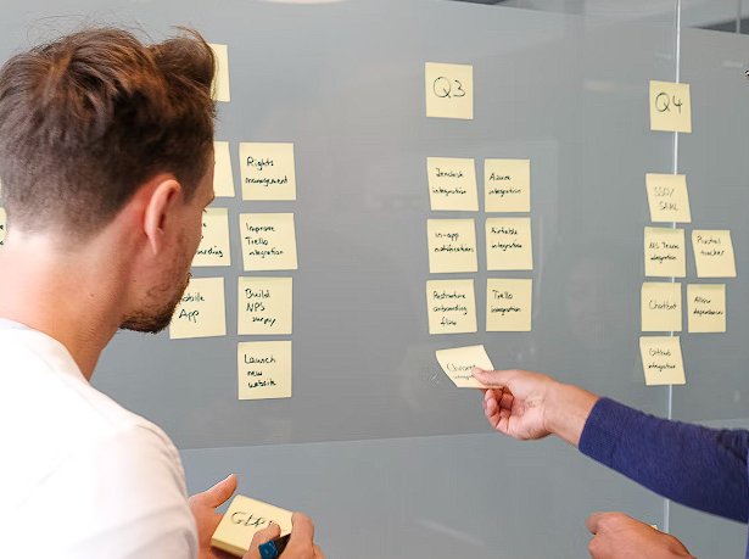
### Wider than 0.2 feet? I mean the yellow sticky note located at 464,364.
Yep.

